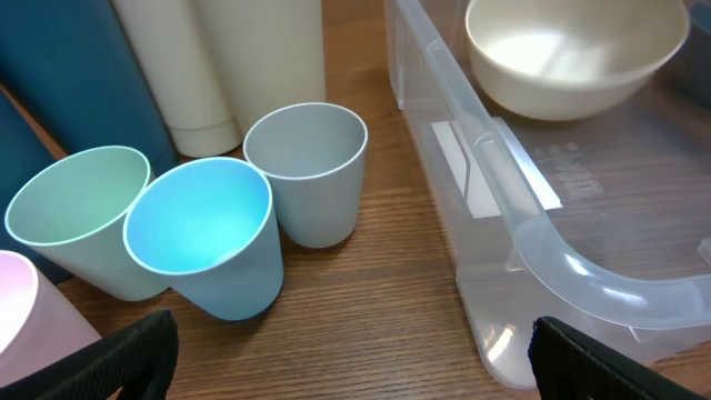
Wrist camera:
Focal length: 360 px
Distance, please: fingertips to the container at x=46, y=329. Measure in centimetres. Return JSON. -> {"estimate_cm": 15.3}
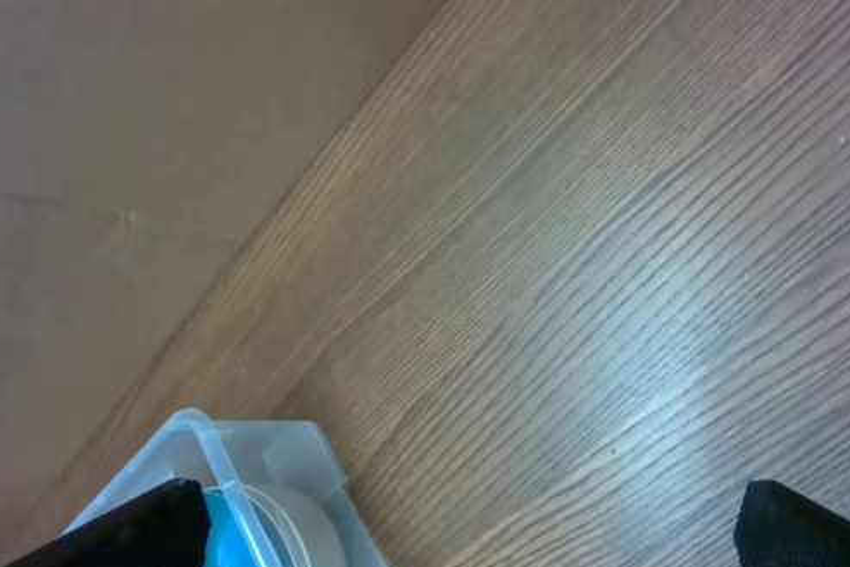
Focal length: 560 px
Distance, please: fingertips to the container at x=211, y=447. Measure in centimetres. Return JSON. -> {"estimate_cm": 36.0}
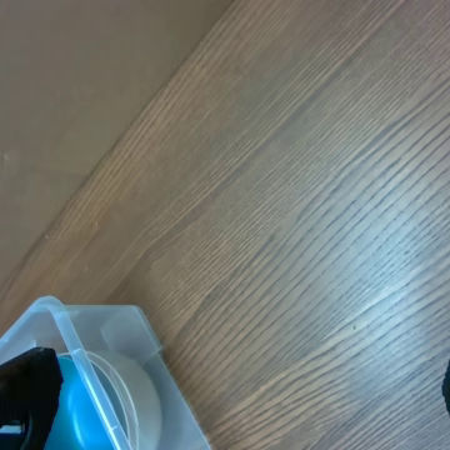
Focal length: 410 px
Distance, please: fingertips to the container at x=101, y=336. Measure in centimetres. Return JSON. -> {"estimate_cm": 44.3}
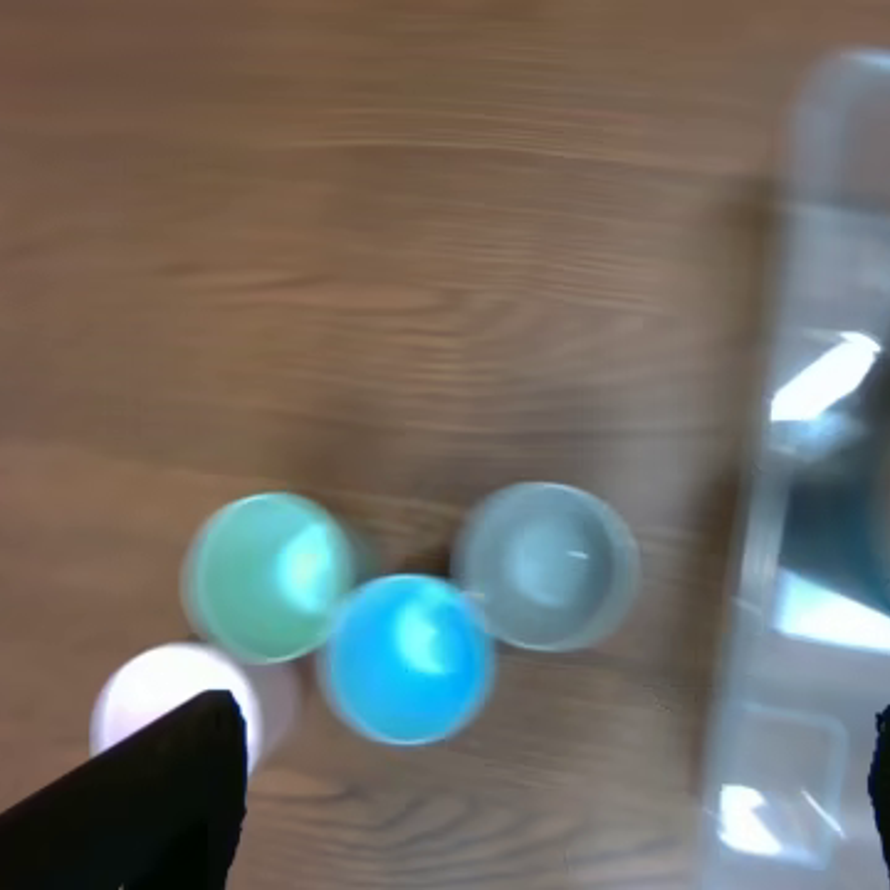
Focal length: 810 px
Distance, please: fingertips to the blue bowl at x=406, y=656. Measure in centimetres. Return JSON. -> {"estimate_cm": 33.3}
